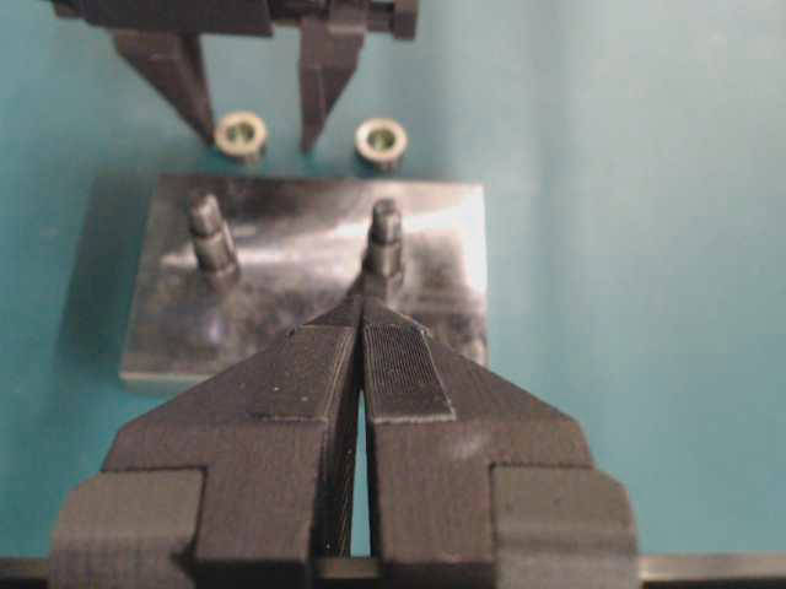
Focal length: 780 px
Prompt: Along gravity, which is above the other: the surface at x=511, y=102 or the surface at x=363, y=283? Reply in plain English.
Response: The one that's higher is the surface at x=363, y=283.

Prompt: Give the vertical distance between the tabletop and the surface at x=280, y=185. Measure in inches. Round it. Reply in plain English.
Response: The surface at x=280, y=185 is 1in above the tabletop.

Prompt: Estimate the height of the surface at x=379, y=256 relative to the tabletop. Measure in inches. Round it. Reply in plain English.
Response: The surface at x=379, y=256 is 2in above the tabletop.

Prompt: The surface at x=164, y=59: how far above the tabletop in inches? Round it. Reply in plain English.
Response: Measured up from the tabletop, the surface at x=164, y=59 is at 3in.

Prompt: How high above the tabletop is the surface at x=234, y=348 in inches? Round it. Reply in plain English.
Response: Measured up from the tabletop, the surface at x=234, y=348 is at 1in.

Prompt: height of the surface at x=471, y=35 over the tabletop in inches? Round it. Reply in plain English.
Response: Relative to the tabletop, the height of the surface at x=471, y=35 is 0in.

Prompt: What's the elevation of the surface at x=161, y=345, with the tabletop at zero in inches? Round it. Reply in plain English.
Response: The surface at x=161, y=345 is 1in above the tabletop.

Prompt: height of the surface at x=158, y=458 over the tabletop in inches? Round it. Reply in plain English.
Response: Relative to the tabletop, the height of the surface at x=158, y=458 is 10in.

